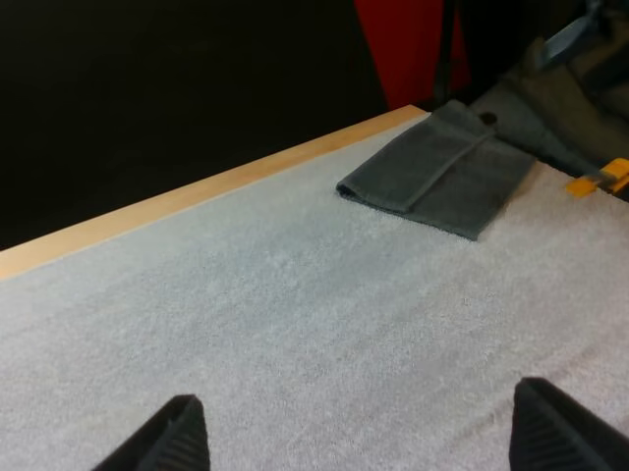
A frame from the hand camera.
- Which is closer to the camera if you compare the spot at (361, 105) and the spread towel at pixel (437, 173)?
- The spread towel at pixel (437, 173).
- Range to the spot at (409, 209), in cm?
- 64.6 centimetres.
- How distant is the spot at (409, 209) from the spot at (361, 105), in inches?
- 18.3 inches.
